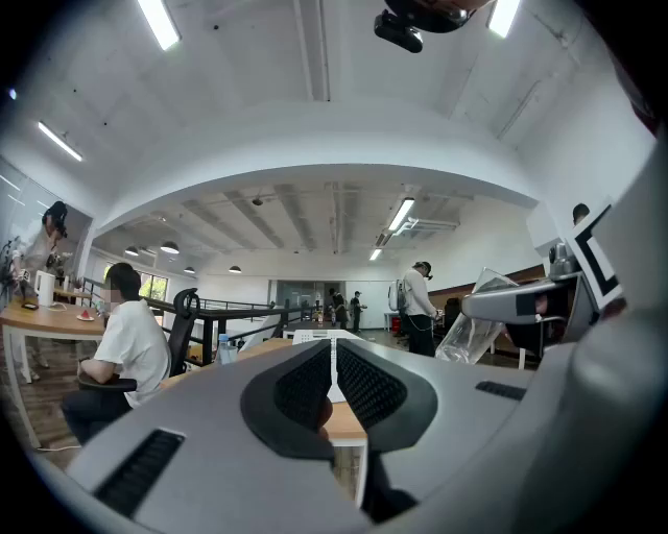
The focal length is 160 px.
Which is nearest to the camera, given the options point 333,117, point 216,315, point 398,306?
point 216,315

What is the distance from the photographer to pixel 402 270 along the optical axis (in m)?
6.18

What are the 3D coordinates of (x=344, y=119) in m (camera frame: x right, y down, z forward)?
(0.127, -1.451, 1.257)

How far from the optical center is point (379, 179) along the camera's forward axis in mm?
1260

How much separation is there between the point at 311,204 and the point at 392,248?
3.01m

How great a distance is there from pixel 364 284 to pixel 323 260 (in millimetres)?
1966

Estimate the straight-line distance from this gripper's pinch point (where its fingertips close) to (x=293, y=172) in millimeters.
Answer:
1388

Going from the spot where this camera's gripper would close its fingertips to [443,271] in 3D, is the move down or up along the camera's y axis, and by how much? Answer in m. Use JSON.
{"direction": "down", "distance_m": 0.173}

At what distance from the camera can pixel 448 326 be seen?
321.1 centimetres

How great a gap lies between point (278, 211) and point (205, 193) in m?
3.04

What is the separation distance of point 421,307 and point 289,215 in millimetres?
3736

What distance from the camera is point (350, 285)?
246.26 inches

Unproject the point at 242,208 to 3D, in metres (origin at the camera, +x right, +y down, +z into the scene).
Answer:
(-2.461, -1.522, 3.870)

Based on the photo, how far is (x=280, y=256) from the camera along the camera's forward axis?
21.246ft

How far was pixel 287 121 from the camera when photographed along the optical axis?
4.369 feet

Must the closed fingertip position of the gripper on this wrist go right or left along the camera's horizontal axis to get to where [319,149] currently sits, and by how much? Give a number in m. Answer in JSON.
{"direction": "left", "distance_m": 0.113}

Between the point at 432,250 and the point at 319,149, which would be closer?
the point at 319,149

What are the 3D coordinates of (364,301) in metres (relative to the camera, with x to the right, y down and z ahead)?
(1.294, 1.546, 6.123)

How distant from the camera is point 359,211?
3.94 metres

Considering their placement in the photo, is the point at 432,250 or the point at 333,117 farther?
the point at 432,250

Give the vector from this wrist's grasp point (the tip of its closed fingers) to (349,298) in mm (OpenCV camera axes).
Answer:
(656, 1357, 6026)

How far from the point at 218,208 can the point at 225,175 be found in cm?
360.9

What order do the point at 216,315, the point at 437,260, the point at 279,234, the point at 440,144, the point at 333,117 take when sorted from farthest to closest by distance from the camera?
the point at 279,234 → the point at 437,260 → the point at 333,117 → the point at 440,144 → the point at 216,315

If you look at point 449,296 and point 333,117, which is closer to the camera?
point 333,117

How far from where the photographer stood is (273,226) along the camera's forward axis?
5134 millimetres

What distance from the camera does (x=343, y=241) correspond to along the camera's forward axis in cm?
574.0

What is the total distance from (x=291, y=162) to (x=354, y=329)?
5806 mm
